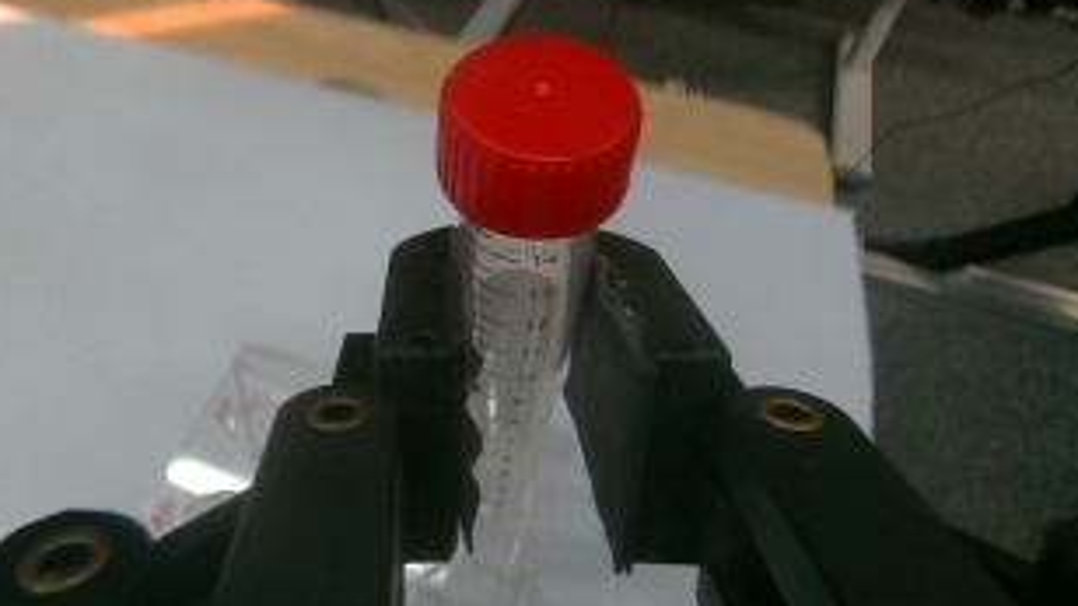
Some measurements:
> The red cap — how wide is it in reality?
1.6 centimetres
